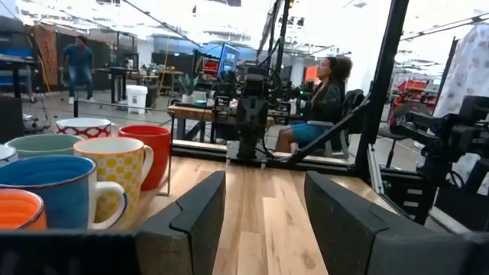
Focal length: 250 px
Projected onto the approach axis, the distance from the fingertips to the handle at (105, 186) comes to 142 millimetres.
Relative to the gripper, the white mug at (85, 127) is on the left.
Aligning the TCP with the patterned mug at (121, 155) requires a shift to the left.
Measured left/right from the fingertips, the handle at (105, 186) sits 167 millimetres to the left.
